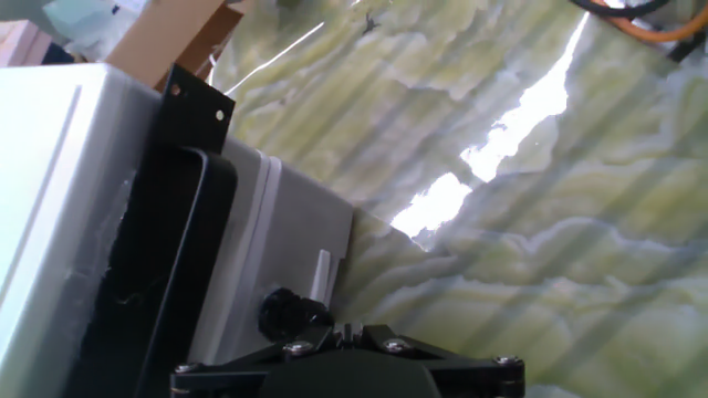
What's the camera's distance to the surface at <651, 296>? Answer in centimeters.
26.0 cm
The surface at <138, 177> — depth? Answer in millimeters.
206 mm
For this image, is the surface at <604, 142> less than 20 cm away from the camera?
no
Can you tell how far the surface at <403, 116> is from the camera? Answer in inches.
14.5 in
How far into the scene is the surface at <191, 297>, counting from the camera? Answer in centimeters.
20.3 cm
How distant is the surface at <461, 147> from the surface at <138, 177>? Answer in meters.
0.209 m
